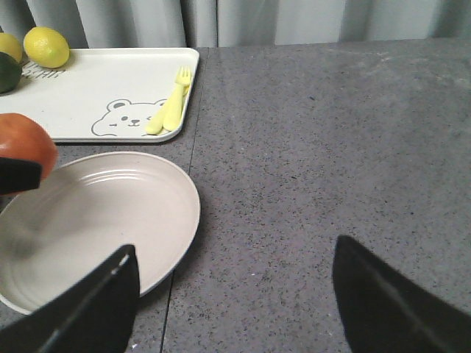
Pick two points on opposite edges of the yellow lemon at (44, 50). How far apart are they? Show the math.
Physical size ≈ 6.3 cm
Opposite edges: (38, 64), (55, 30)
Size in the image = √((55 - 38)² + (64 - 30)²) = 38 px
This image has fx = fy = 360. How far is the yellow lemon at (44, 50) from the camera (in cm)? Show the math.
Depth = focal length · physical size / size in the image = 360 · 6.3 / 38 = 59.7 cm
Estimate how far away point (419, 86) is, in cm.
54.8
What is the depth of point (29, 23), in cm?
70.1
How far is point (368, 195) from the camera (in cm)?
38.9
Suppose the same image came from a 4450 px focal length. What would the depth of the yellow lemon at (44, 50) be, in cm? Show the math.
Depth = focal length · physical size / size in the image = 4450 · 6.3 / 38 = 737.8 cm
